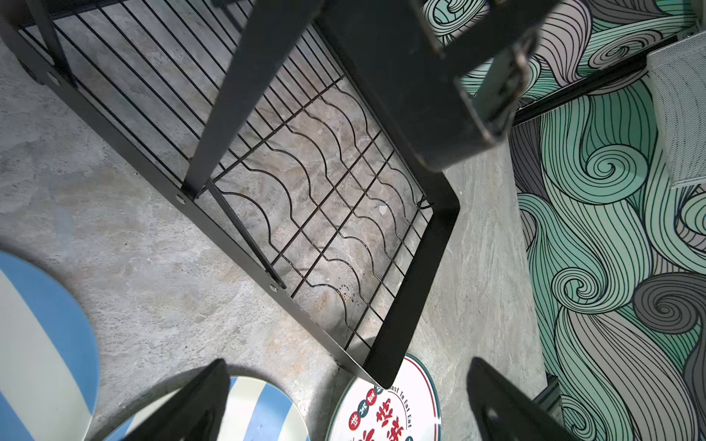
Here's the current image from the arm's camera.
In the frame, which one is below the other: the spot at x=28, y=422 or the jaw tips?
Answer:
The spot at x=28, y=422
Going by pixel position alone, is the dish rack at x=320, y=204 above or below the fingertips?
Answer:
Above
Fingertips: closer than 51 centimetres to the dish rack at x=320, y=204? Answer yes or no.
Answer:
Yes
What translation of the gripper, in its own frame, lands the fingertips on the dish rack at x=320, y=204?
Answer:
Left: 3.4 centimetres, then down: 2.5 centimetres, then forward: 21.0 centimetres
